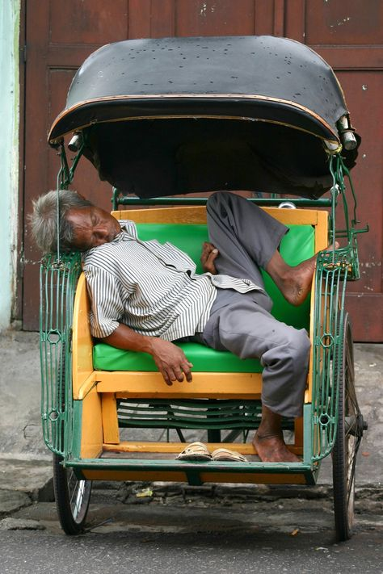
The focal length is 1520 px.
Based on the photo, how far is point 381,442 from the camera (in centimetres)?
798

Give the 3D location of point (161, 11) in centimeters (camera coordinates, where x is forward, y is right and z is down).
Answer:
(986, -20, -179)

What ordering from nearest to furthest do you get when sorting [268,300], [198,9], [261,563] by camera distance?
[261,563], [268,300], [198,9]

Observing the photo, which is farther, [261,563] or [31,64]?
[31,64]

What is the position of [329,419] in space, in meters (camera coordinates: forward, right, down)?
(5.55, 0.50, 0.48)

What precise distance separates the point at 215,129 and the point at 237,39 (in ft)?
4.41

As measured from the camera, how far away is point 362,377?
914cm

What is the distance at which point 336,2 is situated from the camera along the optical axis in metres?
9.64

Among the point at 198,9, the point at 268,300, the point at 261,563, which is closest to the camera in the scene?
the point at 261,563

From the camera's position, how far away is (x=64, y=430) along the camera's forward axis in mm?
5678

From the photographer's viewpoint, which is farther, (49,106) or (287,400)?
(49,106)

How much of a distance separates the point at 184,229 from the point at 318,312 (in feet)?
5.11

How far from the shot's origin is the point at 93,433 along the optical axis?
596cm

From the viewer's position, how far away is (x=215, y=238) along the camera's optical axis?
22.5 feet

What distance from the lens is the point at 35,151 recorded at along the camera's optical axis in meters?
10.0

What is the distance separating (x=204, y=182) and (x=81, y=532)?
7.07ft

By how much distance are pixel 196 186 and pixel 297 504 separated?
66.9 inches

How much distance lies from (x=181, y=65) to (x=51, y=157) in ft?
14.4

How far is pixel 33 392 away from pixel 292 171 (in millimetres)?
2530

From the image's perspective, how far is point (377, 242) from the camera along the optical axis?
384 inches

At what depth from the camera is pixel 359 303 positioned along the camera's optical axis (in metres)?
9.80

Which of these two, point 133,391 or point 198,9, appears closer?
point 133,391

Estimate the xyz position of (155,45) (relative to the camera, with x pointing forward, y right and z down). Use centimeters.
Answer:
(603, -14, -96)
